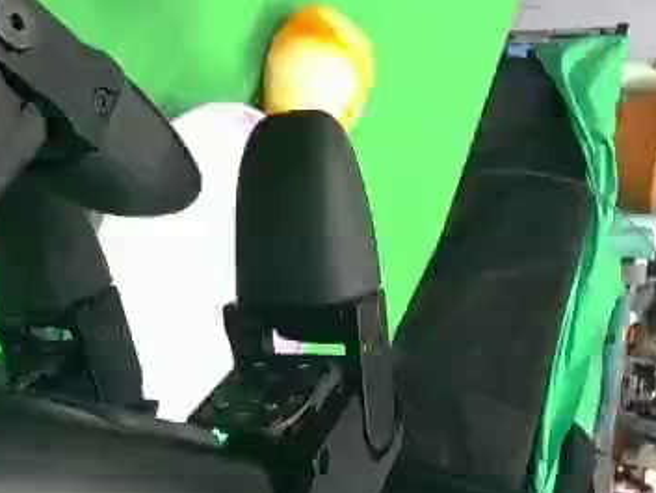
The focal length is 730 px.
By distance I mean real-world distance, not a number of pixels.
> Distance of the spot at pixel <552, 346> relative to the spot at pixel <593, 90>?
about 40.6 cm
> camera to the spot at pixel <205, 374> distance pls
about 36.2 cm
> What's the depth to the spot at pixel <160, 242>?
about 32.1 cm
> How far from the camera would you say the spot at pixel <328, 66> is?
about 37.7 cm
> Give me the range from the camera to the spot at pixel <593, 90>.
about 111.2 cm
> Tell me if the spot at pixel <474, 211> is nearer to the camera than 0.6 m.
no
